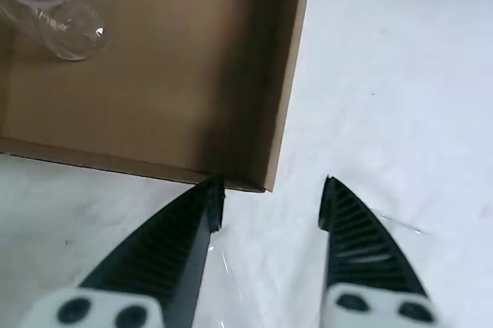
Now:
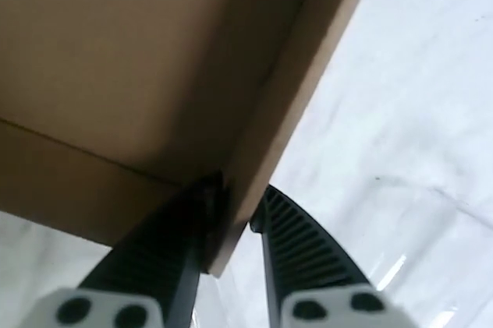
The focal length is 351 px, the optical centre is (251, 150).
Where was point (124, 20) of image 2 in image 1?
[131, 132]
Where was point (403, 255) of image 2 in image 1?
hidden
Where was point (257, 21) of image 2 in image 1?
[219, 122]
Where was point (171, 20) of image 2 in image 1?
[162, 128]
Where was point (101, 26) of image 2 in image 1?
[116, 138]
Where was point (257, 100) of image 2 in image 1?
[225, 172]
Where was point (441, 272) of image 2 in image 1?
hidden
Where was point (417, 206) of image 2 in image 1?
hidden
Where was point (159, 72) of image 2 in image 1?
[156, 163]
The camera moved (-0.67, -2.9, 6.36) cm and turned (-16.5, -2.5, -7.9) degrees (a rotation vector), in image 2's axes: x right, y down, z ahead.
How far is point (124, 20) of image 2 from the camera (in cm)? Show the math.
In image 1: (131, 132)
Lens distortion: small
Without the rotation = (131, 132) rotated by (16.5, 2.5, 7.9) degrees = (152, 11)
Disparity in x = 152 − 124 = 28 px
Pixels from centre = 152 − 251 = -99 px
Depth = (focal length × move right − pixels from centre × move ahead) ÷ disparity = (351 × (-0.67) − (-99) × 6.36) ÷ 28 = (-235.17 − (-629.64)) ÷ 28 = 394.47 ÷ 28 = 14.1 cm
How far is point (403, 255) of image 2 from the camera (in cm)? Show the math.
In image 1: hidden, so can't triangulate
Estimated depth ≈ 18.9 cm
